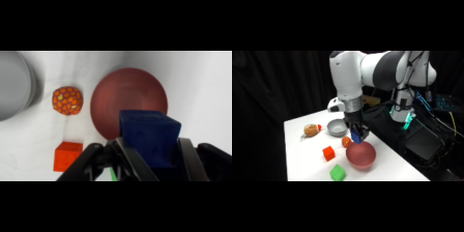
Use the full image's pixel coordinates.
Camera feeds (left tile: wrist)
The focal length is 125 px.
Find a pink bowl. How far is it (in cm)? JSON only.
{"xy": [129, 101], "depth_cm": 32.9}
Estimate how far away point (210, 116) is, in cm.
35.8
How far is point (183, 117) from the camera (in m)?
0.352
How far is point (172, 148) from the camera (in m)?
0.117
